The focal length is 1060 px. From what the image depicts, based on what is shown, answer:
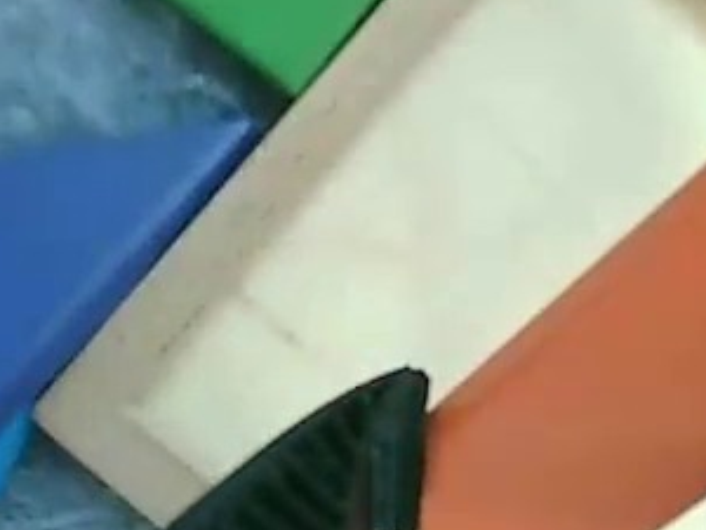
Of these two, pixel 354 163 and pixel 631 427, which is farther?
pixel 354 163

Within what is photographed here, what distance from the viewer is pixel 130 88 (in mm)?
168

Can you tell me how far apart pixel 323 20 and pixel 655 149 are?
5.4 centimetres

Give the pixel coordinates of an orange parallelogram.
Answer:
(589, 396)

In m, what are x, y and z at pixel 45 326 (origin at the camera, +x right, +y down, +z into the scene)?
(-0.040, 0.008, 0.153)

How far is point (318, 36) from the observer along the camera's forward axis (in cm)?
15.5

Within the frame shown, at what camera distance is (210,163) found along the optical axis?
6.19 inches

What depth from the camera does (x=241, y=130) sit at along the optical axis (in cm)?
15.8

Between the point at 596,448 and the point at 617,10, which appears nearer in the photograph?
the point at 596,448

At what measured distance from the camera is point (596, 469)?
0.113 m

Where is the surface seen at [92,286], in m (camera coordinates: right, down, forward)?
(-0.035, 0.003, 0.154)

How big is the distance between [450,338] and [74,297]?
0.173 feet

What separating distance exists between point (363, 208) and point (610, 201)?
0.038 metres

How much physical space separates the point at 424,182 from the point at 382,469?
0.198 ft

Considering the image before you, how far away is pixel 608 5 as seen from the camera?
158mm

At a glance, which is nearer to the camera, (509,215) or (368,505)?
(368,505)

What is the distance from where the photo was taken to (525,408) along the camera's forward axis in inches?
4.58

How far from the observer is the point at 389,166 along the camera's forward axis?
0.531 ft
